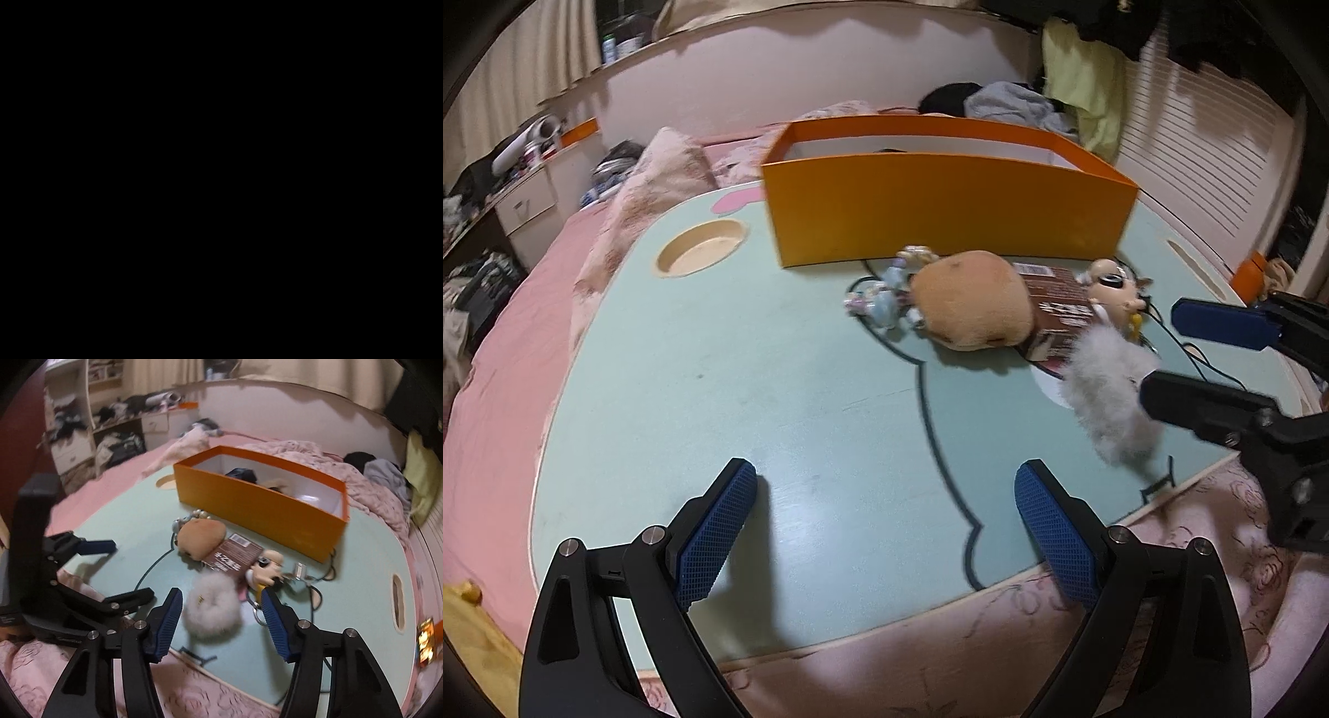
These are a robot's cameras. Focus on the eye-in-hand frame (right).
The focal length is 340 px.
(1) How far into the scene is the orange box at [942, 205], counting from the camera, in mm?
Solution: Approximately 168 mm.
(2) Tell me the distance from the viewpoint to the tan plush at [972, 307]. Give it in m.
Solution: I'd estimate 0.132 m.
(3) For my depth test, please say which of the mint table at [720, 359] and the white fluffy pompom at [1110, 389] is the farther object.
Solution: Looks like the mint table.
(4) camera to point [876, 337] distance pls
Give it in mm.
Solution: Close to 158 mm.
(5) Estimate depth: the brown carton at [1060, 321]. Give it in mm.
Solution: It's about 138 mm away.
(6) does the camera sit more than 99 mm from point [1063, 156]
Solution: Yes
